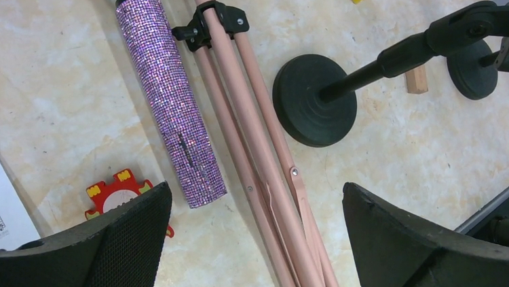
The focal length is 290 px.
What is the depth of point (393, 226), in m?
0.09
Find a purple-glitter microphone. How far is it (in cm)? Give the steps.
Pixel: (141, 16)
Endpoints: (147, 99), (188, 83)
Apparent span = √((188 − 147)² + (99 − 83)²) = 44 px
Real span ≈ 3.7 cm
Depth = focal length × real span ÷ apparent span = 290 × 3.7 ÷ 44 = 24.4 cm
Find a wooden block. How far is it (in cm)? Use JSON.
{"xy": [417, 82], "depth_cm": 41.0}
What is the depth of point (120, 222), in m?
0.09
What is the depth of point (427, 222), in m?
0.10
